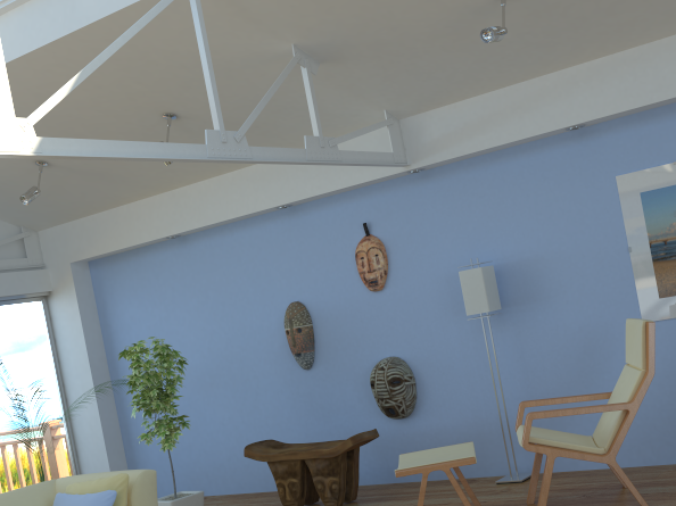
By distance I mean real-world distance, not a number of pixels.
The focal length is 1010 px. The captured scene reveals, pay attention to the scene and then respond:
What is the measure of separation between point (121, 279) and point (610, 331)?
4494 mm

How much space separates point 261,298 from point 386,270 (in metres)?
1.23

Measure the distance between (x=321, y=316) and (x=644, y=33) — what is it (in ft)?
10.5

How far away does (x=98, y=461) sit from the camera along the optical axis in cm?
903

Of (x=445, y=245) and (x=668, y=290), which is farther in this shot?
(x=445, y=245)

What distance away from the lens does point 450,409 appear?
711 cm

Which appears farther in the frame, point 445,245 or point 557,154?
point 445,245

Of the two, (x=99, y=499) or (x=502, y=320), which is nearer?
(x=99, y=499)

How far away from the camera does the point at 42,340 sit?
361 inches

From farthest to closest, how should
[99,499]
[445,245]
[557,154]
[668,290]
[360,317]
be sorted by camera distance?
1. [360,317]
2. [445,245]
3. [557,154]
4. [668,290]
5. [99,499]

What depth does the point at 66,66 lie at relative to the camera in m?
6.54

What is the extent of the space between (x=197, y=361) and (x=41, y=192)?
1868mm

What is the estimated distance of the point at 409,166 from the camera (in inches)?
274

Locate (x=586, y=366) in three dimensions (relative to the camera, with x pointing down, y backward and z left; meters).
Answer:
(0.74, -6.48, -1.62)

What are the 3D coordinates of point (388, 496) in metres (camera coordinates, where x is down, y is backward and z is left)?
(1.70, -6.96, -0.35)

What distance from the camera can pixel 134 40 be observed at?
6.21 metres

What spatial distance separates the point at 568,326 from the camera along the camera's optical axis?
654cm

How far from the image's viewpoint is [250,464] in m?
8.24

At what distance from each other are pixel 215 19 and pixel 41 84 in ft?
4.88

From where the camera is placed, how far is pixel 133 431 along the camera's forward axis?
9.03 meters

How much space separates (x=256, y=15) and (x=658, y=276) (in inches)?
113

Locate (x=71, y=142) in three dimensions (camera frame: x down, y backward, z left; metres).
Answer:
(-0.49, -4.66, 1.20)

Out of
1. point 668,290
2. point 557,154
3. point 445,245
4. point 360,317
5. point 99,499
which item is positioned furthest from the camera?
point 360,317
